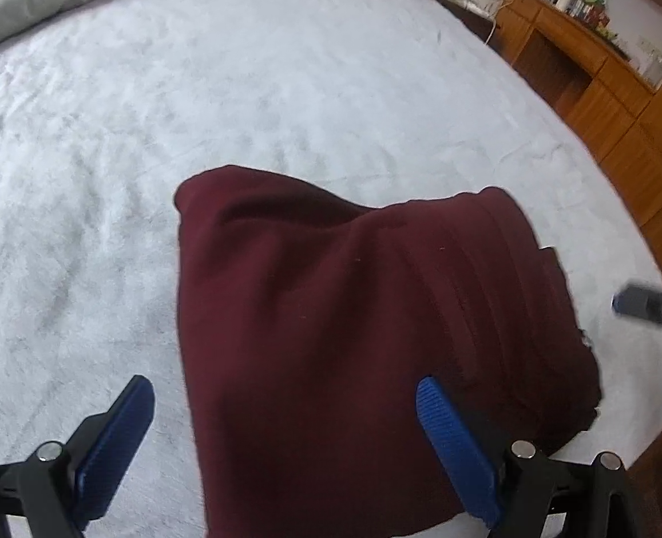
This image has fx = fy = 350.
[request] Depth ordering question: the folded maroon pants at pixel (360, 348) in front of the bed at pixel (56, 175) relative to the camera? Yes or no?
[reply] Yes.
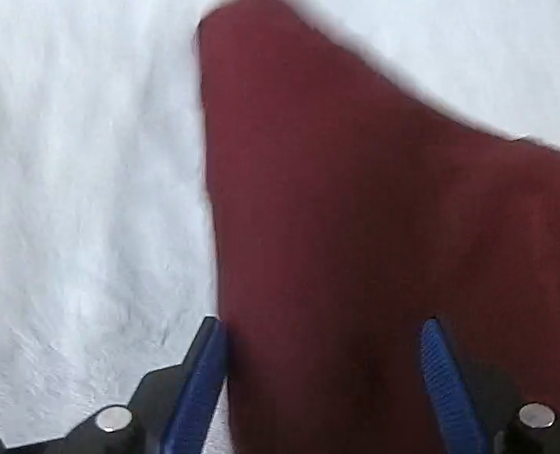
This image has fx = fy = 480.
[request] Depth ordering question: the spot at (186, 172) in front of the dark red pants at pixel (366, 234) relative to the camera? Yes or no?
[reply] No.
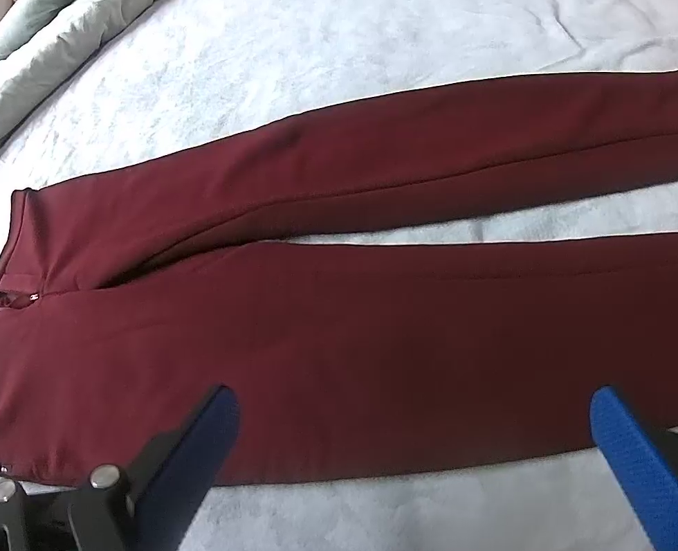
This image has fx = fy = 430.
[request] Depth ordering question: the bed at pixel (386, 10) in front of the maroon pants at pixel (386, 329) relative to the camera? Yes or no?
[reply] No.
